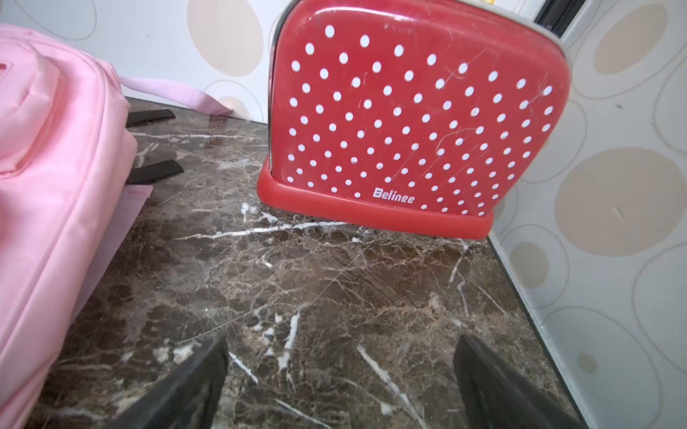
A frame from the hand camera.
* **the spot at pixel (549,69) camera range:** 0.176 meters
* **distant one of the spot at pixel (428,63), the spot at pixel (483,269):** the spot at pixel (483,269)
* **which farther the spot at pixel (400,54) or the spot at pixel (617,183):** the spot at pixel (617,183)
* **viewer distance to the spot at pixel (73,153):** 0.163 meters
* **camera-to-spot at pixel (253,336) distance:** 0.183 meters
